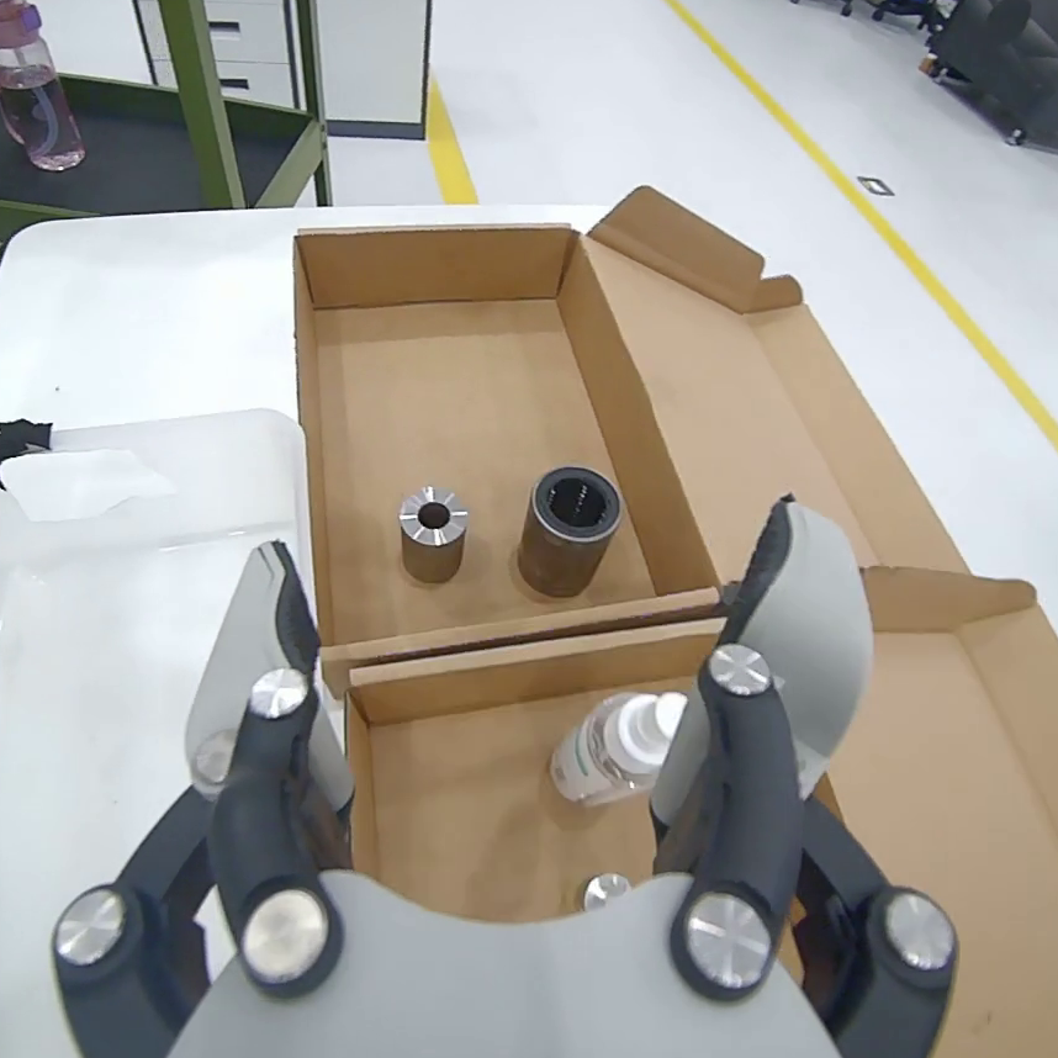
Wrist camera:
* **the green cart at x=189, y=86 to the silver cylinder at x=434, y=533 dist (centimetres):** 58
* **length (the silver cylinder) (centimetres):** 6
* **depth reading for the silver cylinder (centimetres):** 33
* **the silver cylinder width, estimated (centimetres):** 4
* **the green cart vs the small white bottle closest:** small white bottle
